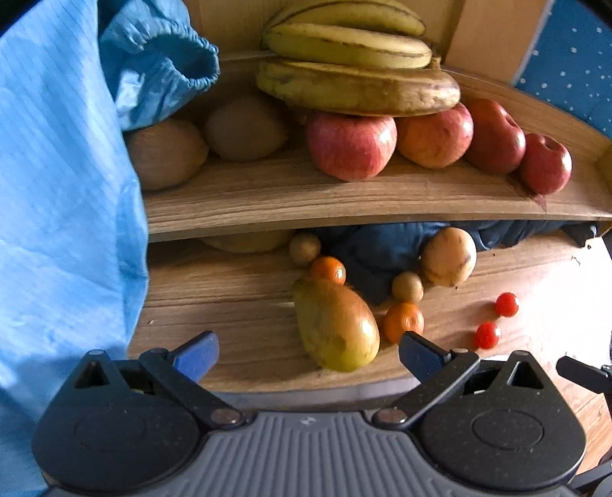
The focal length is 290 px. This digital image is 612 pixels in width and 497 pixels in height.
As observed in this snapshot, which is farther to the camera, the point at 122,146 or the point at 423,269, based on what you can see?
the point at 423,269

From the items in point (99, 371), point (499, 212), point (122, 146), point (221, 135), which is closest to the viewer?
point (99, 371)

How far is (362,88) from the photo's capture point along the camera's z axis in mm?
127

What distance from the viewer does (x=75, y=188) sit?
0.11 m

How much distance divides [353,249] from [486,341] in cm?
14.0

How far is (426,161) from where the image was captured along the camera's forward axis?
19.2 cm

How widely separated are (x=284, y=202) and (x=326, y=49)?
0.10m

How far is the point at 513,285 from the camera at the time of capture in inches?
9.44

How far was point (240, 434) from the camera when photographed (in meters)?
0.05

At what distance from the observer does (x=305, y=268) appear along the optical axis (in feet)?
0.77

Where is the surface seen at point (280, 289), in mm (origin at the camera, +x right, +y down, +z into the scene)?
(-24, 18, 225)

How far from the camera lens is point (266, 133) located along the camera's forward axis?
0.572 feet

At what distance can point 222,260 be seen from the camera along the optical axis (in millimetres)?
232

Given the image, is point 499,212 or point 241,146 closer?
point 241,146

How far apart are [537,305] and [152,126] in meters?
0.38

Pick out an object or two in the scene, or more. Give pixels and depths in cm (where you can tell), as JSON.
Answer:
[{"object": "small orange tangerine", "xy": [404, 321], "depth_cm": 19.7}, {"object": "large green-yellow oval mango", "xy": [335, 325], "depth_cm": 17.1}, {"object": "curved wooden shelf", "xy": [268, 195], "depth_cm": 18.5}, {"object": "light blue sleeve", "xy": [65, 191]}]

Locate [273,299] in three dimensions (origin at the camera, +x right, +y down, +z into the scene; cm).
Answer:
(-2.8, 2.6, 22.1)

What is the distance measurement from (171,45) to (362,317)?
203mm
